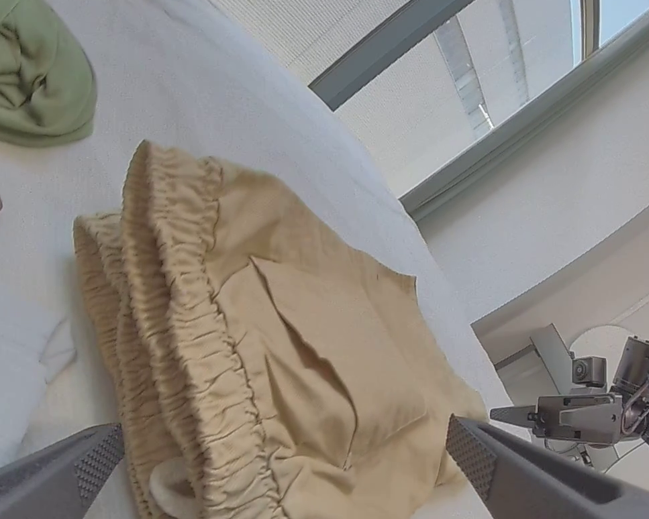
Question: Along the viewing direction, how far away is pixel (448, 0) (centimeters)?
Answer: 118.9 centimeters

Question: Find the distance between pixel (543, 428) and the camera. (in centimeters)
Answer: 35.0 centimeters

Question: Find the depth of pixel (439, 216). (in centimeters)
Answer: 216.5 centimeters

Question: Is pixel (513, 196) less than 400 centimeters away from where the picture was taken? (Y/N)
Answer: Y

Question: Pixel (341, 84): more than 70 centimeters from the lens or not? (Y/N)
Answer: Y

